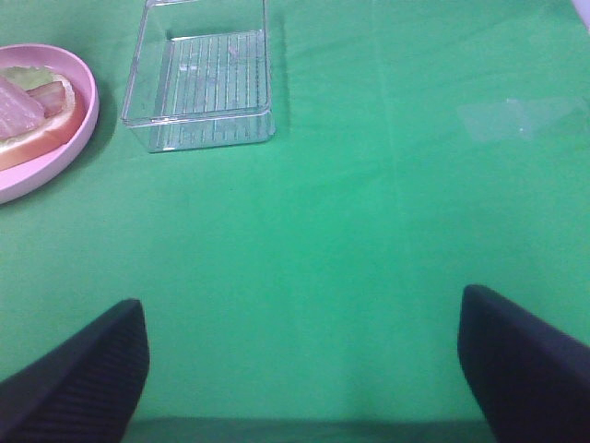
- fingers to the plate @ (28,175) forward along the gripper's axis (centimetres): 28.5
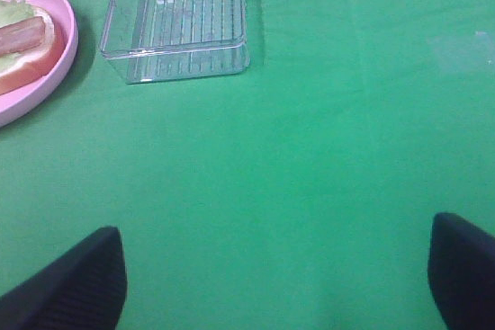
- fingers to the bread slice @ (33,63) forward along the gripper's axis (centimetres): 33.8
